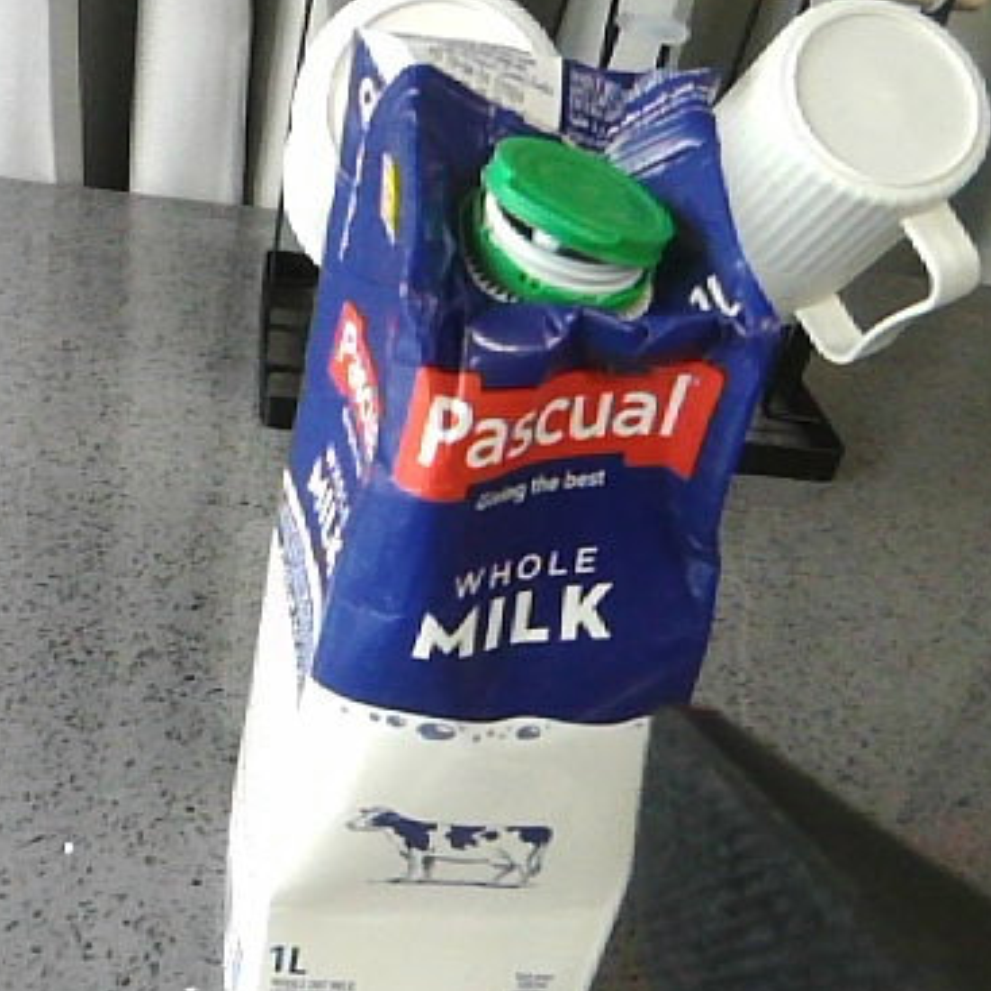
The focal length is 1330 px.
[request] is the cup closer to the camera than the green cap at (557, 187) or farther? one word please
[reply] farther
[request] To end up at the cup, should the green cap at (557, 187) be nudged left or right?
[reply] right
